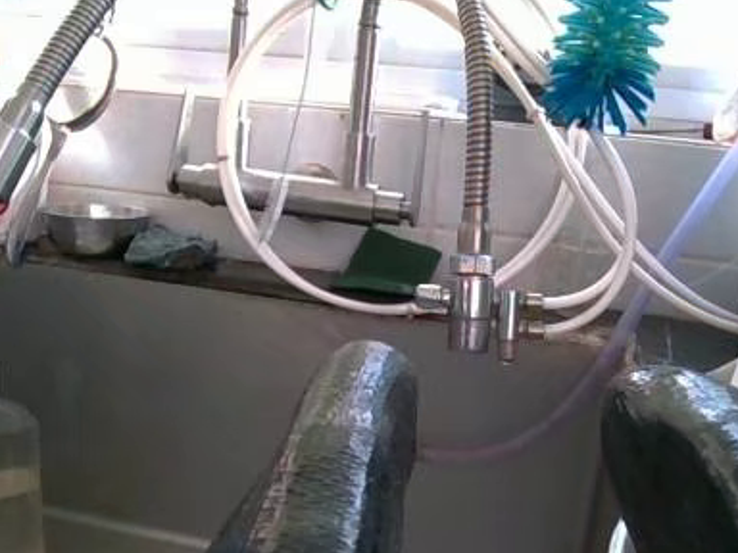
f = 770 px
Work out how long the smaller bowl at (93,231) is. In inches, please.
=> 2.8in
